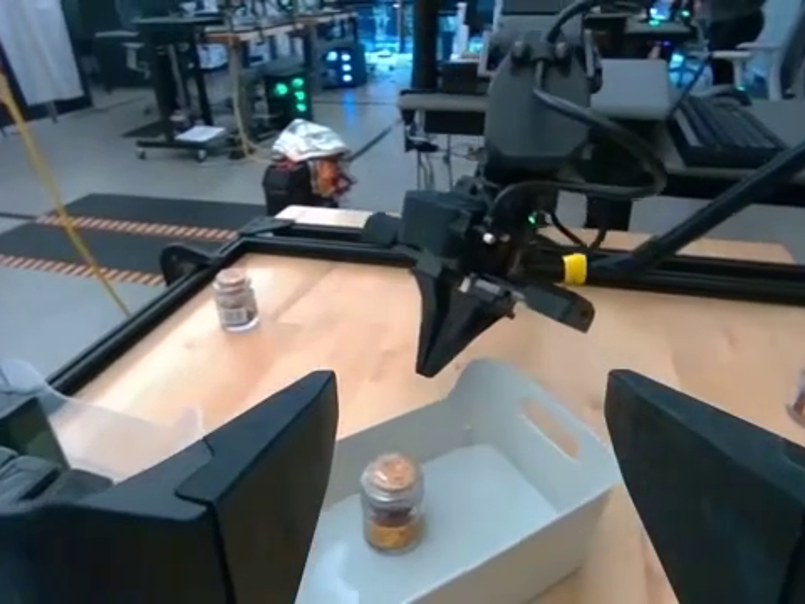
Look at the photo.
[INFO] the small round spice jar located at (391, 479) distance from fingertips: 0.238 meters
